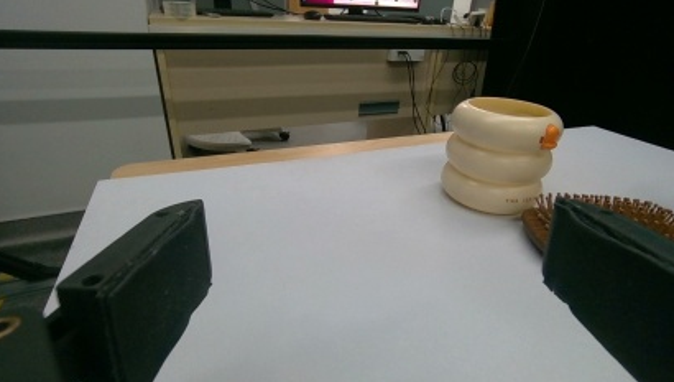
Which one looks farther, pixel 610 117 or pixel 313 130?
pixel 313 130

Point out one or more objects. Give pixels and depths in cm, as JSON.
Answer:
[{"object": "cup", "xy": [498, 155], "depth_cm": 32.7}, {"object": "brush bristles", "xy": [650, 216], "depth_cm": 31.0}]

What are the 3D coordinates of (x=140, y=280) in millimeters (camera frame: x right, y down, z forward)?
(-35, 16, 64)

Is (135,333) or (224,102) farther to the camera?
(224,102)

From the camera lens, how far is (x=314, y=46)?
1112 millimetres

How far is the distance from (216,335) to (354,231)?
0.15 m

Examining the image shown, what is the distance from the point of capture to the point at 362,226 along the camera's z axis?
32.5 cm

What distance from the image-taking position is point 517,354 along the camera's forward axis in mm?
207

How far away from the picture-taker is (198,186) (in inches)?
14.84

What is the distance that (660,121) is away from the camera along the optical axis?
1.20 meters

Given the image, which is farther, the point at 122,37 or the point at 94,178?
the point at 94,178

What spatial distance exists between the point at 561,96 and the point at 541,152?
4.835 feet

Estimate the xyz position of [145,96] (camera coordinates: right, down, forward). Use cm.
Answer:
(-67.6, -33.4, 125.0)

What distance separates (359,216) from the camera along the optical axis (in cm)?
34.0

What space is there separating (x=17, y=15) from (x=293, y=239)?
129.0 centimetres

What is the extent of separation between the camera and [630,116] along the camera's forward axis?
50.43 inches

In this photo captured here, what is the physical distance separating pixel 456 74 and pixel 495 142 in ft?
5.11

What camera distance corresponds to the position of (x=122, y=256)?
0.07 metres
